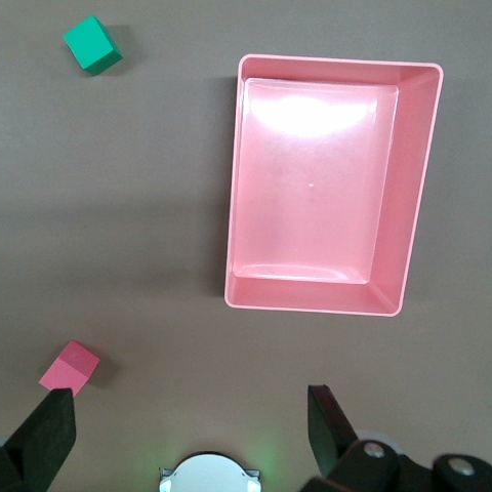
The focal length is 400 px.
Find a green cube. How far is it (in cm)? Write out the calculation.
Position in the image: (88, 40)
Edge pixels: (74, 57), (109, 36)
Apparent size = √((109 − 74)² + (57 − 36)²) = 41 px
Real size ≈ 5.3 cm
Distance = focal length × real size ÷ apparent size = 400 × 5.3 ÷ 41 = 51.7 cm
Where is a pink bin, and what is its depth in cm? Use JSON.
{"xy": [334, 132], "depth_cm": 57.5}
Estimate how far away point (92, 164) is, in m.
0.600
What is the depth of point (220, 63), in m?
0.558
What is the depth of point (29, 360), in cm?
69.1
